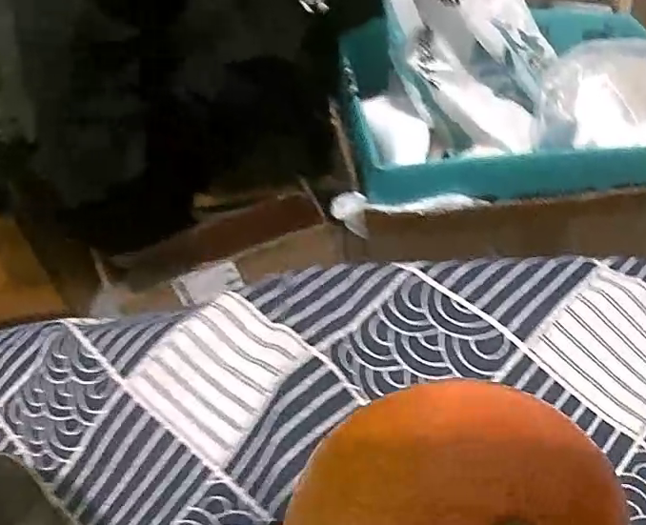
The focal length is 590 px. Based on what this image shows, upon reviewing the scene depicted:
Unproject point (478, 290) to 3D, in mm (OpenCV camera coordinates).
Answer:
(80, 14, 294)

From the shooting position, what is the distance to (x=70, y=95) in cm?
46.9

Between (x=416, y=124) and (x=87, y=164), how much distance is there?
0.306 meters

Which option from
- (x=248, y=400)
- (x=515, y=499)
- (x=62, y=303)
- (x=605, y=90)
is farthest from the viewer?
(x=62, y=303)

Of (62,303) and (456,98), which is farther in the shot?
(62,303)

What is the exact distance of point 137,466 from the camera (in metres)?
0.267

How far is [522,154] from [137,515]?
363 millimetres

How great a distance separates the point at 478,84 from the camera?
50.0cm

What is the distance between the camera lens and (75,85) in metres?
0.467

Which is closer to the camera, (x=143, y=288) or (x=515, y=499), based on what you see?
(x=515, y=499)

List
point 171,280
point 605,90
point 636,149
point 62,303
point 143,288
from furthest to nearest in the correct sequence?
point 62,303
point 143,288
point 171,280
point 605,90
point 636,149

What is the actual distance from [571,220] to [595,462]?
433 mm

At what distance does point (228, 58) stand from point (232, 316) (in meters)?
0.347

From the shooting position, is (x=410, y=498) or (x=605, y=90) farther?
(x=605, y=90)

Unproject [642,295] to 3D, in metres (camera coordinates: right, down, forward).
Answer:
(0.169, 0.013, 0.278)

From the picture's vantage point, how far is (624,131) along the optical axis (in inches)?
18.40

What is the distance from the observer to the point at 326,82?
572 millimetres

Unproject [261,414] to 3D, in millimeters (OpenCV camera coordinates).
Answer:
(-30, 69, 264)

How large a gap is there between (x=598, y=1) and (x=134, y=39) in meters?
0.536

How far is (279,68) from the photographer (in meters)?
0.557

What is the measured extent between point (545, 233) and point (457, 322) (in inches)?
9.70

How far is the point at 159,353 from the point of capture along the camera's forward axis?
29.4cm

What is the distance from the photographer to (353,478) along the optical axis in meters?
0.086
